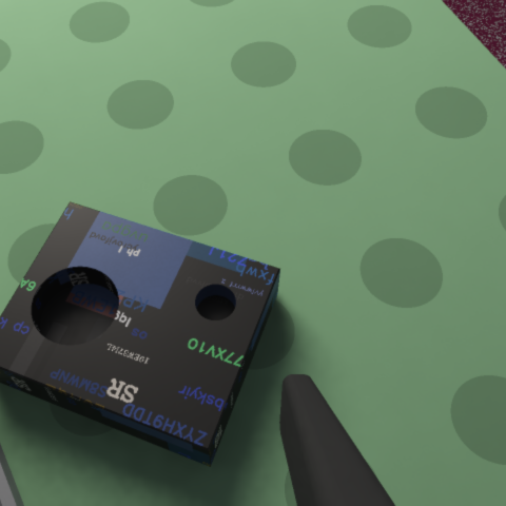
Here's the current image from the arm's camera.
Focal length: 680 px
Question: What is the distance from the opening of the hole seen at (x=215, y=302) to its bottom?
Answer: 0.7 centimeters

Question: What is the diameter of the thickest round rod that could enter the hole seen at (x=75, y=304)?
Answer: 2.6 centimeters

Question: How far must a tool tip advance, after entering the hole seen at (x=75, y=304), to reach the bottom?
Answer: 1.1 centimeters

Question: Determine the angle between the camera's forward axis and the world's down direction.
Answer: 32°

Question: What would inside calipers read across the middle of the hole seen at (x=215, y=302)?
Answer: 1.2 centimeters

